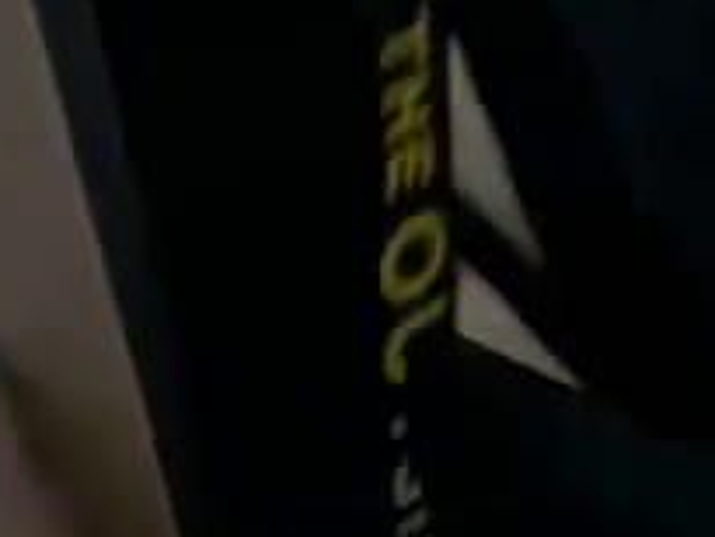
(1) Looking at this photo, what's the depth of point (x=109, y=469)? No need to be exact. Spell it out.
Solution: Ten centimetres
(2) What distance separates point (x=36, y=353) from the camera? No need to be exact. Spell it out.
Solution: Ten centimetres
(3) Please report the distance between the lens and point (x=123, y=165). No need to be exact. Spell it out.
Solution: Eight centimetres
(4) Point (x=36, y=353) to point (x=619, y=475), how far? No need to be exact. Spell it out.
Solution: Five centimetres
(5) Distance from point (x=109, y=469) to point (x=123, y=165)? No need to be exact. Spell it out.
Solution: Three centimetres
(6) how far is it point (x=535, y=420) to point (x=402, y=144)
No need to be exact. Spell it out.
Solution: Two centimetres
(7) Range to point (x=535, y=420)? No need to be exact. Spell it out.
Solution: Nine centimetres
(8) Please report the distance between the lens and point (x=402, y=144). No need to be exact. Spell it out.
Solution: Nine centimetres
